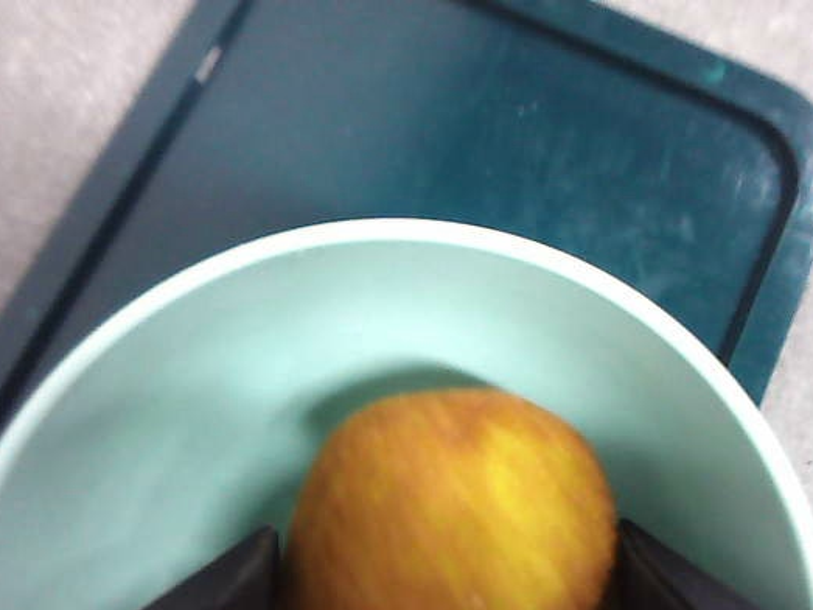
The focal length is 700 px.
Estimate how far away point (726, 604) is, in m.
0.091
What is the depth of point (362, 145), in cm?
17.6
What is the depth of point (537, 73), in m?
0.181
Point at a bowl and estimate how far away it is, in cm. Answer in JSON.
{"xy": [128, 452], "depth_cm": 12.3}
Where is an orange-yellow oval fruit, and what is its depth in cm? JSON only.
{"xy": [445, 568], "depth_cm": 10.0}
